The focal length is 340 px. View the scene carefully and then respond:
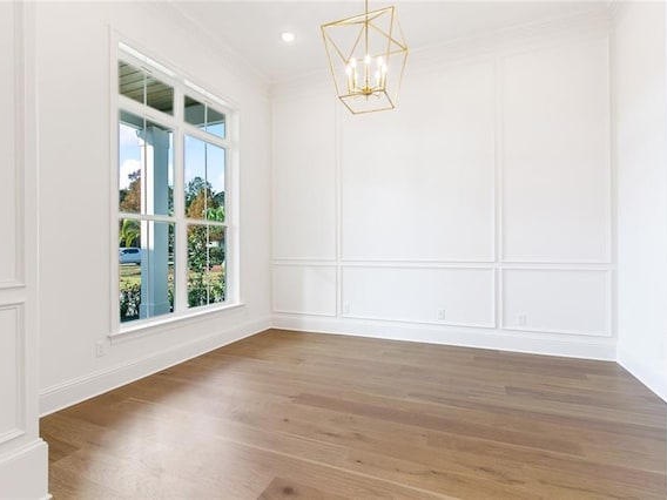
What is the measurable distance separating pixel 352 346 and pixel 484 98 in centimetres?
319

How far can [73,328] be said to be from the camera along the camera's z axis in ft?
8.36

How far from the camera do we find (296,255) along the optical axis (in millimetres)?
4781

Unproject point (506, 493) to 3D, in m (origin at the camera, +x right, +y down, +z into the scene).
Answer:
(0.78, 1.09, 1.51)

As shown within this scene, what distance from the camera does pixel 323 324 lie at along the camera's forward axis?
4600mm

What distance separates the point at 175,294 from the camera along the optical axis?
355 cm

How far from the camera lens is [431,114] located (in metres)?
4.04

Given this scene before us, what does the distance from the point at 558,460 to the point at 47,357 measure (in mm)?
3193

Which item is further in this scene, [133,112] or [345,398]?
[133,112]

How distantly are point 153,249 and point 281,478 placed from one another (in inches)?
98.4

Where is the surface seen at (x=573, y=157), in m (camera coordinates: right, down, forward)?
(2.47, -0.95, 3.43)

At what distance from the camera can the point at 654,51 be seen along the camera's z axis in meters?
2.52

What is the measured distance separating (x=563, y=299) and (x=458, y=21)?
3.09 meters

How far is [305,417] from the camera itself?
2.27m

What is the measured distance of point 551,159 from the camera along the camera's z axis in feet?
11.5

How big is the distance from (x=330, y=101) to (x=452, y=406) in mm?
3855

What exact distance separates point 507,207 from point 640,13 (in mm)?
1859

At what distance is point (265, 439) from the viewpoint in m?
2.00

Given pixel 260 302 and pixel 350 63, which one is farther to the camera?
pixel 260 302

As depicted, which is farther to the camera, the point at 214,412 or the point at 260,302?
the point at 260,302

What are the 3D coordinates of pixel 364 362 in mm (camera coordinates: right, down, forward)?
(315, 1115, 3392)

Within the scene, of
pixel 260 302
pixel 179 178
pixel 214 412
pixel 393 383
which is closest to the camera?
pixel 214 412

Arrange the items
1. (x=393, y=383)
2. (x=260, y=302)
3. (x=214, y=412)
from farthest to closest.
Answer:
(x=260, y=302) > (x=393, y=383) > (x=214, y=412)
